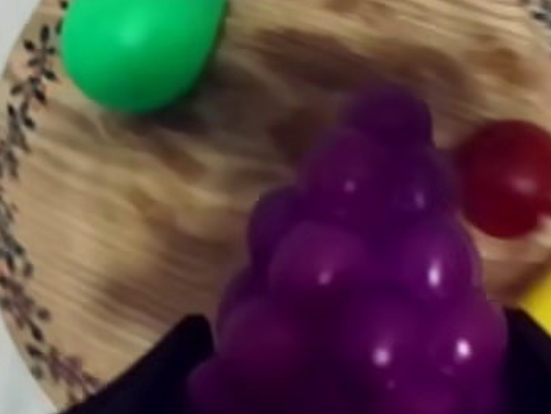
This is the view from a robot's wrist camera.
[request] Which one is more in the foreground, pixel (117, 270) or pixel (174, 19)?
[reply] pixel (174, 19)
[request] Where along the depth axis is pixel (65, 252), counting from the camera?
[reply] approximately 0.272 metres
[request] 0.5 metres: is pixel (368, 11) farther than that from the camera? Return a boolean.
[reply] false
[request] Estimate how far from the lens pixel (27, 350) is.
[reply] approximately 0.267 metres
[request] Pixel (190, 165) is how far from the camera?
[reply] approximately 0.271 metres
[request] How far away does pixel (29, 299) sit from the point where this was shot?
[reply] approximately 0.269 metres
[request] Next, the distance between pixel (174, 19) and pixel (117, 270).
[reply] approximately 0.114 metres
